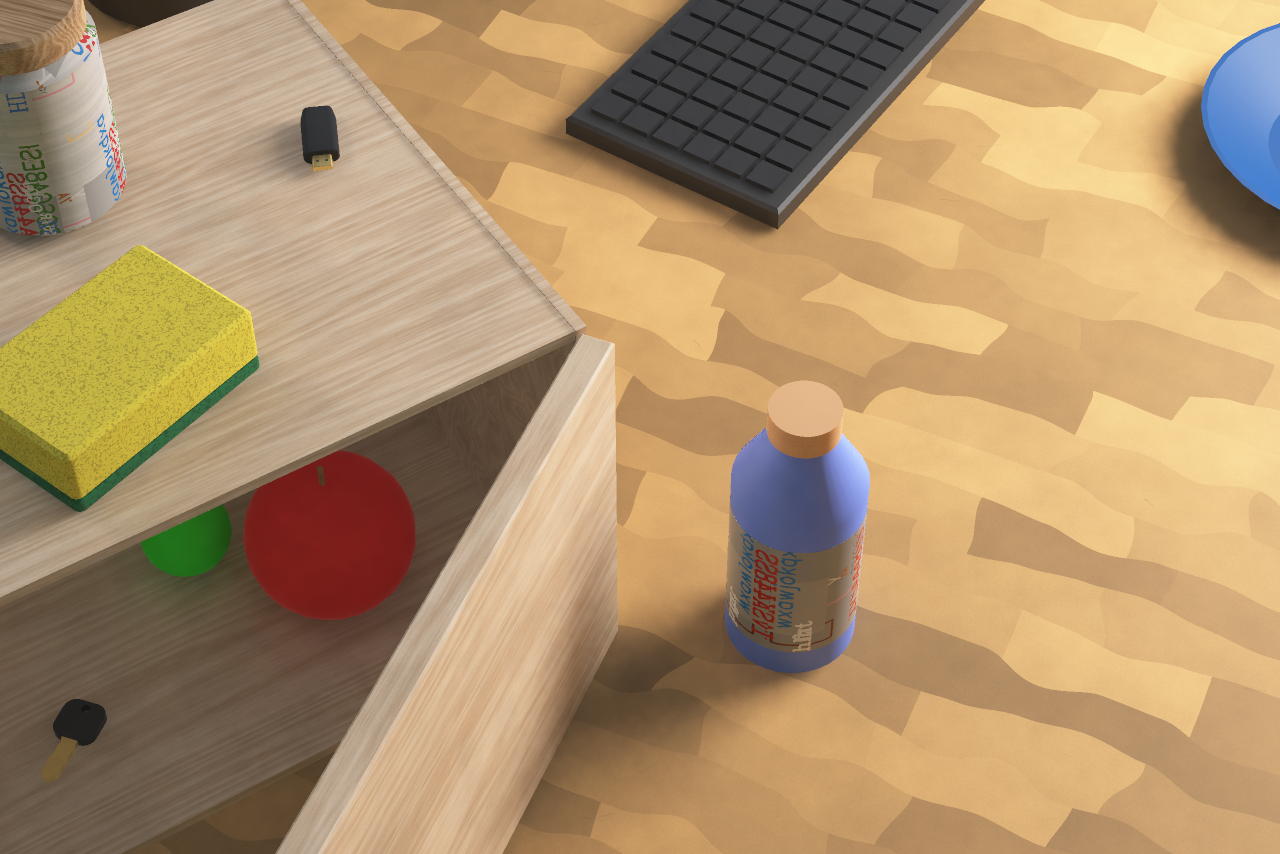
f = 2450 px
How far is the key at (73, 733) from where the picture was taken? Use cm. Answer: Around 102.3 centimetres.
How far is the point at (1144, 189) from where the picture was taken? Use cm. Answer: Around 125.6 centimetres.
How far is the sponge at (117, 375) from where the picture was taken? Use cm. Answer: Around 87.7 centimetres.
